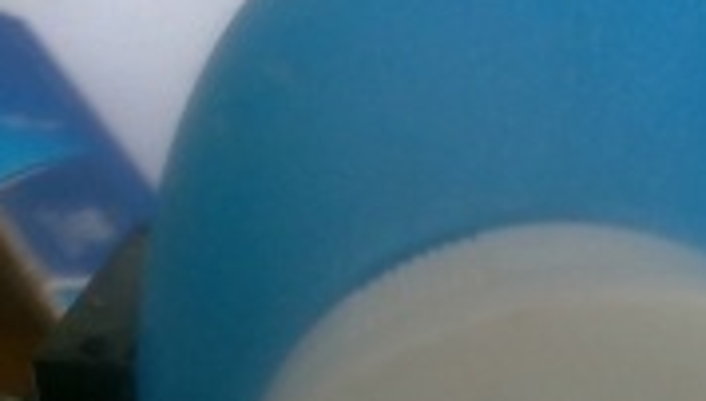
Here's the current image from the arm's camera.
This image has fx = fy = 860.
The photo places the bottle at (529, 136) at a depth of 7.9 centimetres.
The estimated depth of the point at (462, 335) from the camera is 6.1 centimetres.
The point at (196, 45) sits 42.9 centimetres from the camera.
From the lens, the point at (168, 89) is about 43.2 centimetres away.
Looking through the camera, the point at (275, 212) is about 8.3 centimetres away.
